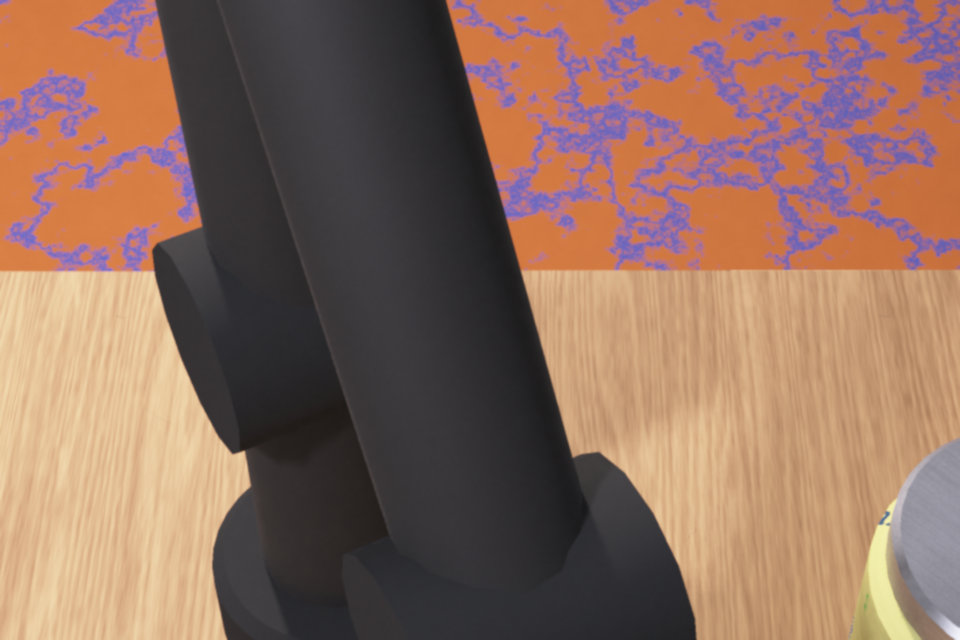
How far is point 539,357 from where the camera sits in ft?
1.35

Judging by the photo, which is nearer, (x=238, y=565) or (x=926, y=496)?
(x=926, y=496)

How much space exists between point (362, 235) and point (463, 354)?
0.03 metres

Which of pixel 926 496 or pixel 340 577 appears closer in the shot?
pixel 926 496

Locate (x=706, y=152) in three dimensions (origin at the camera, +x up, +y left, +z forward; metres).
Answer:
(0.172, -0.233, 1.997)

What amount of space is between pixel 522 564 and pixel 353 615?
0.06m

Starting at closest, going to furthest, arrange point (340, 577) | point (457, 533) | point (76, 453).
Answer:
point (457, 533)
point (340, 577)
point (76, 453)

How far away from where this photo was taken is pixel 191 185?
6.479 ft

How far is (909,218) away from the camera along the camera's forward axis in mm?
1931

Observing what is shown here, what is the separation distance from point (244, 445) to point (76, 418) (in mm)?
191

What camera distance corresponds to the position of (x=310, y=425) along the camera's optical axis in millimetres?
496

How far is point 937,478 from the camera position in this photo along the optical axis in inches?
20.07

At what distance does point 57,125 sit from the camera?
203.6cm

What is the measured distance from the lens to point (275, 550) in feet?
1.80

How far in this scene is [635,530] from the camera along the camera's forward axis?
424mm

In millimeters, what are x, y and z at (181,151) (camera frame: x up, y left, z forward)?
(174, 309, 2008)

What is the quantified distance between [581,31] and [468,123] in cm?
176.1

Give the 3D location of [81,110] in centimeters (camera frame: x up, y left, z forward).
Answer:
(22.2, 42.1, 205.1)

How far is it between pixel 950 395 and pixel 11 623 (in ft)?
1.03

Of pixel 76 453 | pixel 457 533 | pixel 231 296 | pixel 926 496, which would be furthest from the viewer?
pixel 76 453

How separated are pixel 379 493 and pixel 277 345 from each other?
0.200 ft

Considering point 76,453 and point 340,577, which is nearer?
point 340,577

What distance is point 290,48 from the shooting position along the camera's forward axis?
0.37 m
